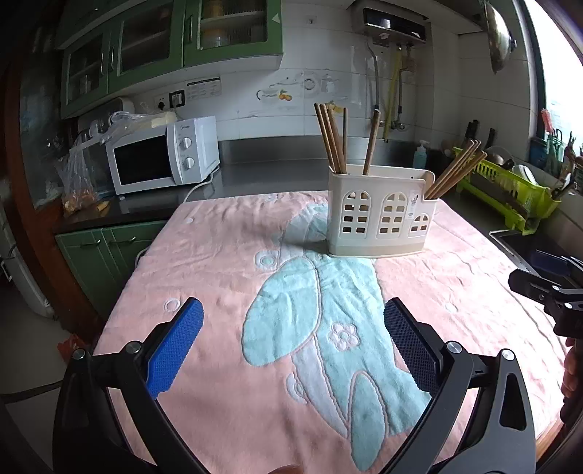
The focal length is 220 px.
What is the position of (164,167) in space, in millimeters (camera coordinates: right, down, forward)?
(-488, -258, 717)

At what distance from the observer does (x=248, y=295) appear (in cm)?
30.3

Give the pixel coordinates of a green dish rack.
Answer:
(510,190)

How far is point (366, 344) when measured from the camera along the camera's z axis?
23.3cm

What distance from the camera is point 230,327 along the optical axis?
0.256 meters

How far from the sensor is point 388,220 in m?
0.338

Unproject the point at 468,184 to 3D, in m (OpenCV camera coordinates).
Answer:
(0.687, -0.203, 0.672)

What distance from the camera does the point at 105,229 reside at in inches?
24.48

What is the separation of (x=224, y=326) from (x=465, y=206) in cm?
81.5

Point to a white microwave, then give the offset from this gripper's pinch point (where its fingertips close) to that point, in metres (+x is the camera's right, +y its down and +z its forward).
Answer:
(160, 157), offset (-0.495, -0.327, 0.565)

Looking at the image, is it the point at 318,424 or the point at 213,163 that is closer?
the point at 318,424

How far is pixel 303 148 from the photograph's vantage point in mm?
1083

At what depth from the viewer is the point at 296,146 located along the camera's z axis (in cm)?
107.3

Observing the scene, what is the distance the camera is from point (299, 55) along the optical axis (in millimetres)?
840

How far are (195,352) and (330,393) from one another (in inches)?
6.21

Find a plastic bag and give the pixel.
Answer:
(78,175)

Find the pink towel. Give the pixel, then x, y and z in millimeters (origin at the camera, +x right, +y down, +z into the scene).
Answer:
(219,255), at (-132, 35, 382)

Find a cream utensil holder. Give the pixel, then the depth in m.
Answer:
(381, 215), 0.332 m

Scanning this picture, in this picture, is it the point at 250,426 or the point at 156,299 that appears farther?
the point at 156,299

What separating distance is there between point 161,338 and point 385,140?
1.293 metres

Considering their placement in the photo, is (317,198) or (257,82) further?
(257,82)

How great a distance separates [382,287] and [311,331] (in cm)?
13.0
